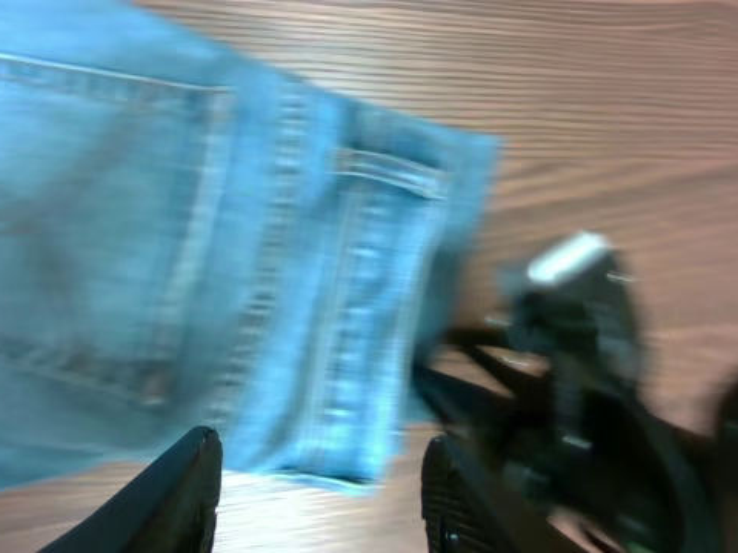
**Say the light blue jeans seen at (151,232) is blown rightward. Does it drift toward the middle or the edge of the image? Return JSON.**
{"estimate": "the middle"}

**Suppose a robot drags the light blue jeans seen at (151,232) a little to the left. Relative to the image, is that away from the centre or toward the centre? Return JSON.**
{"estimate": "away from the centre"}

**Compared with panning right, does panning the camera left carry more or less chance of the back pocket seen at (28,168) blocking the middle of the view? Return JSON.**
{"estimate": "more"}

